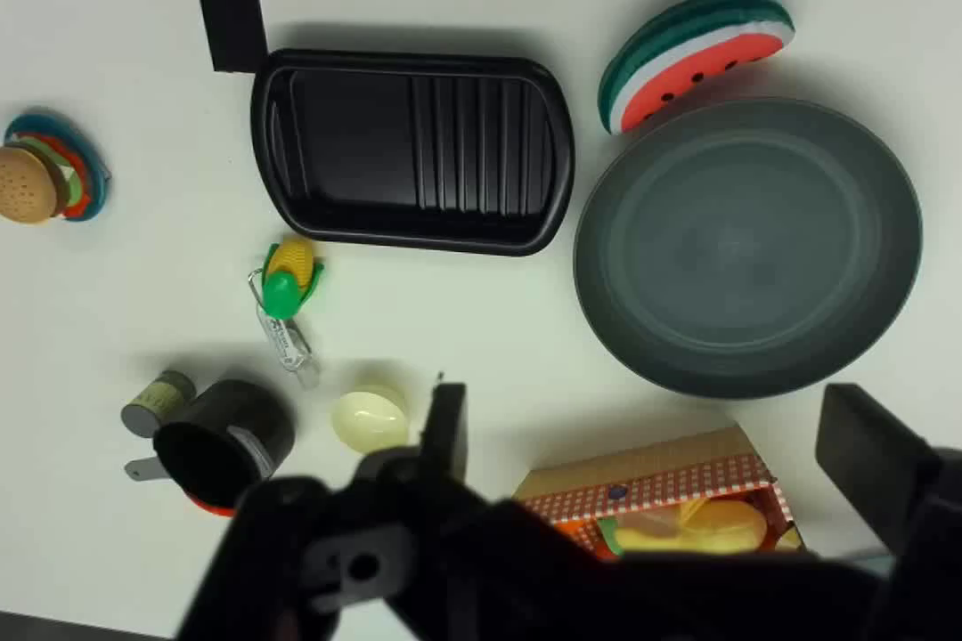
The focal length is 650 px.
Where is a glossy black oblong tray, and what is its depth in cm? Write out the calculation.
Position in the image: (414, 148)
Endpoints: (254, 146), (572, 159)
Size in pixels = √((572 − 254)² + (159 − 146)²) = 318 px
Real size ≈ 25.6 cm
Distance = focal length × real size / size in pixels = 650 × 25.6 / 318 = 52.3 cm
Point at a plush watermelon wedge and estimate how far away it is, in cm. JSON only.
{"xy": [707, 36], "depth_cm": 41.0}
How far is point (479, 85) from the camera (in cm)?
49.1
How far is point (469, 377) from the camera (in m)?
0.64
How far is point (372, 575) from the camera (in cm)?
11.6
